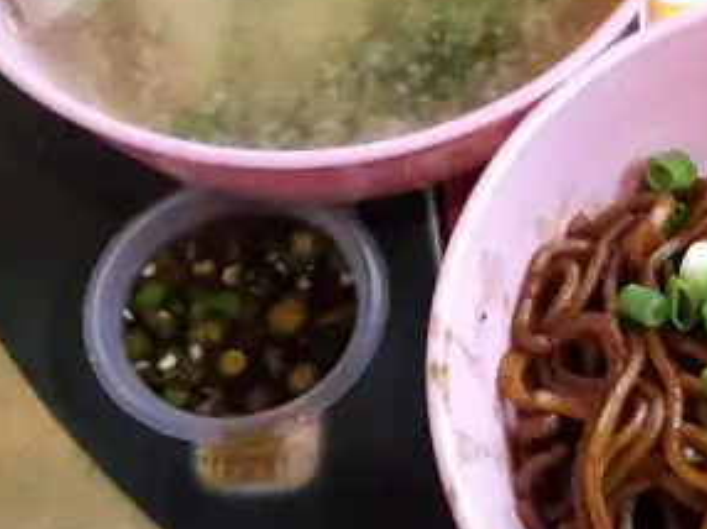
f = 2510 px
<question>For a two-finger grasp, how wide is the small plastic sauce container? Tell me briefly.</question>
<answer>The small plastic sauce container is roughly 0.058 m across.</answer>
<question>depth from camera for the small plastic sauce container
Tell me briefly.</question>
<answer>Looking through the camera, the small plastic sauce container is about 0.466 m away.</answer>
